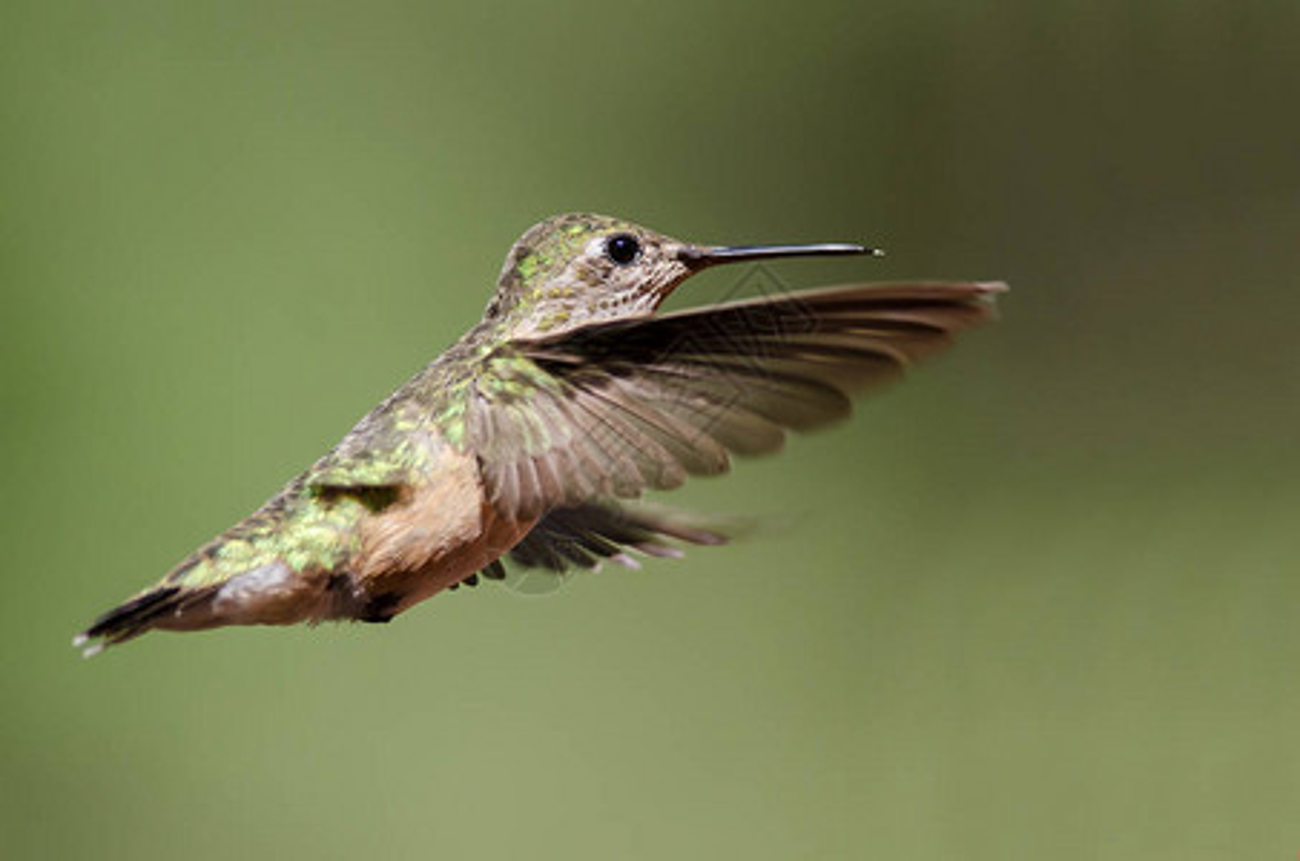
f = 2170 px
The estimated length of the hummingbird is 0.093 metres.
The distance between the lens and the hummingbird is 0.202 metres.
